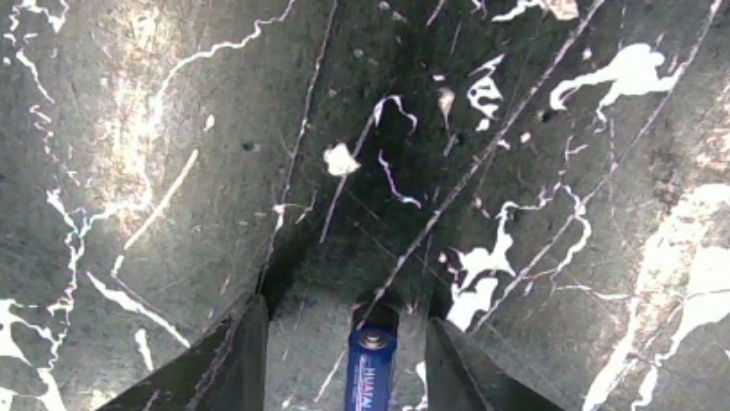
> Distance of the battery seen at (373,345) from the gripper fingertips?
~0.005 m
